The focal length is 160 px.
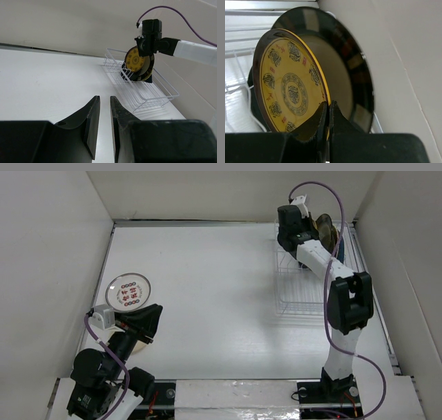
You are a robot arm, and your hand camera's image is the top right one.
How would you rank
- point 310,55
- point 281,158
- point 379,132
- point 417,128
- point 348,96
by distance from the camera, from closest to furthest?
point 281,158
point 310,55
point 348,96
point 417,128
point 379,132

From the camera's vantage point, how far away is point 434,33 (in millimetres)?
321

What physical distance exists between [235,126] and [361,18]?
0.392 m

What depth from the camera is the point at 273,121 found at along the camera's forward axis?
22.3cm

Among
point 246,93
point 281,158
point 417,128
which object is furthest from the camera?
point 417,128

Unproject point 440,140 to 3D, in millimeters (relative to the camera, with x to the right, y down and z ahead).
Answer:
(273, 151, 385)

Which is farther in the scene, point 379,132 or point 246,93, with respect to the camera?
point 379,132

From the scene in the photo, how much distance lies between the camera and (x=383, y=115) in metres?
0.479

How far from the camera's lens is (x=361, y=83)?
0.173m

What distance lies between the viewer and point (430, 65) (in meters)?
0.346

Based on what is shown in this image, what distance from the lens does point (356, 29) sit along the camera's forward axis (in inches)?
17.75

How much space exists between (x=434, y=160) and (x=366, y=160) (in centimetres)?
50.8

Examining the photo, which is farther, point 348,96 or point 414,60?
point 414,60

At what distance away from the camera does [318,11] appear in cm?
18.7

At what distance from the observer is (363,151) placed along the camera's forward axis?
3.1cm

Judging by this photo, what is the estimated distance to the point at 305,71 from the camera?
0.174 meters

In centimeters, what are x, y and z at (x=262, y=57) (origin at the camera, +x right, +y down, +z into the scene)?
(-9.4, -3.2, 20.8)

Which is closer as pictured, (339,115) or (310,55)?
(339,115)

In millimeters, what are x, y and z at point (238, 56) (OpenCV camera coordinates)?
(-193, -50, 314)

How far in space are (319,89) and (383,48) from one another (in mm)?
306

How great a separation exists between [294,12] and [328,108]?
15.4 centimetres

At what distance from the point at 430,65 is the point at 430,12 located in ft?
0.371

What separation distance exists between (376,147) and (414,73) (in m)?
0.398
